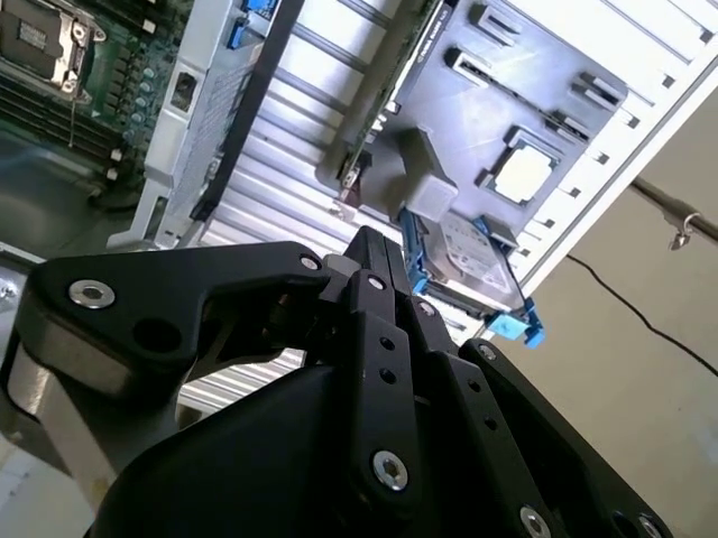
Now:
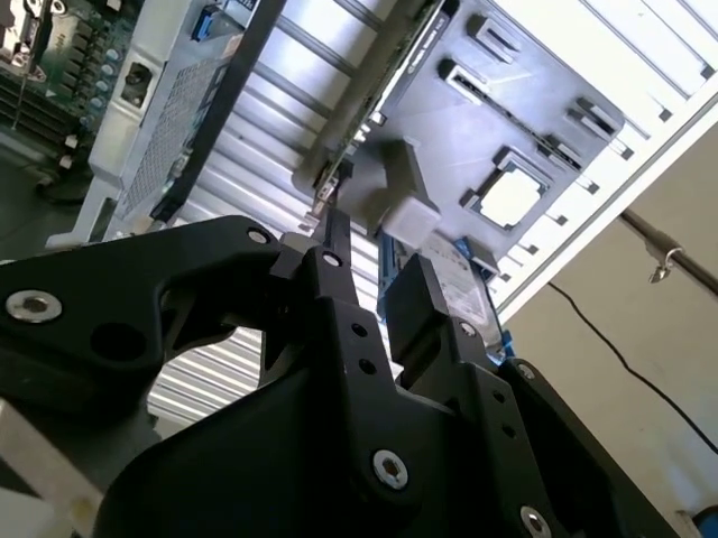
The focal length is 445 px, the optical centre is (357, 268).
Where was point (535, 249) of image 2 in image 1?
[552, 222]
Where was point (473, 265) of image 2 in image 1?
[493, 241]
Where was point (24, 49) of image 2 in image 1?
[71, 76]
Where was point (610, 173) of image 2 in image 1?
[619, 142]
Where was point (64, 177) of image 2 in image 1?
[111, 188]
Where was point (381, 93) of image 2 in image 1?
[395, 84]
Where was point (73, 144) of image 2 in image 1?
[118, 157]
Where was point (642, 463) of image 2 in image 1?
[684, 444]
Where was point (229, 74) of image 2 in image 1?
[253, 81]
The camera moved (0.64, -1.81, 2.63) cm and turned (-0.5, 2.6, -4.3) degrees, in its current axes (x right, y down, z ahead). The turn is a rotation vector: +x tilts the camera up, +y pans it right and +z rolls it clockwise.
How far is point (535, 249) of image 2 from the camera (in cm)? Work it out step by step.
Match in image 1: (552, 222)
Lens distortion: small
Corrected for the turn = (552, 222) rotated by (0.5, -2.6, 4.3) degrees = (532, 233)
Parallax in y = 233 - 249 = -16 px
Pixels from centre = 233 - 268 = -35 px
Depth = (focal length × move down - pixels from centre × move ahead) / parallax = (445 × (-1.81) - (-35) × 2.63) / (-16) = (-805.45 - (-92.05)) / (-16) = -713.4 / (-16) = 44.6 cm
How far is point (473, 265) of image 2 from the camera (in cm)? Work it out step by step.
Match in image 1: (493, 241)
Lens distortion: small
Corrected for the turn = (493, 241) rotated by (0.5, -2.6, 4.3) degrees = (473, 247)
Parallax in y = 247 - 265 = -18 px
Pixels from centre = 247 - 268 = -21 px
Depth = (focal length × move down - pixels from centre × move ahead) / parallax = (445 × (-1.81) - (-21) × 2.63) / (-18) = (-805.45 - (-55.23)) / (-18) = -750.22 / (-18) = 41.7 cm
